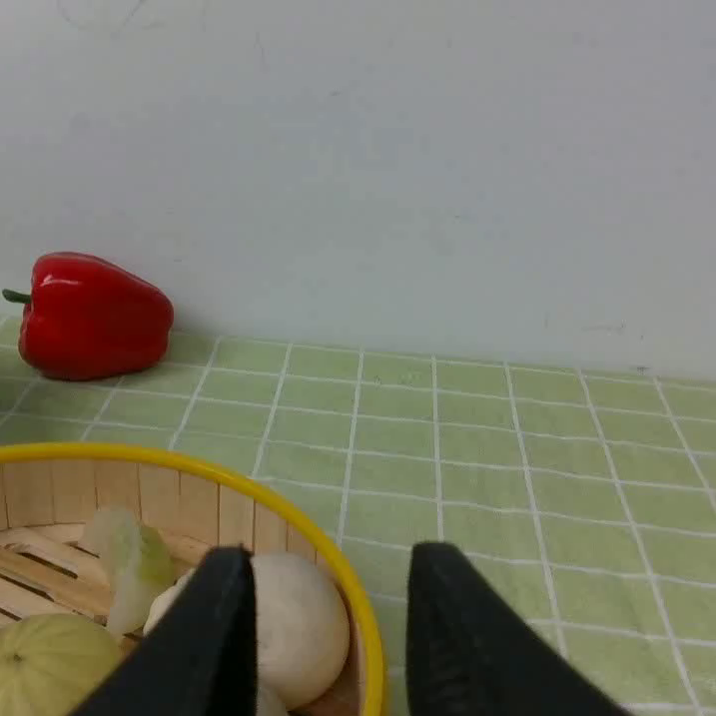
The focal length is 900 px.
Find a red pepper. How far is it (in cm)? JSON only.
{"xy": [97, 313], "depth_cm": 52.4}
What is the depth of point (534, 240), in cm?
56.4
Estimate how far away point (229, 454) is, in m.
0.483
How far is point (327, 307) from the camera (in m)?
0.599
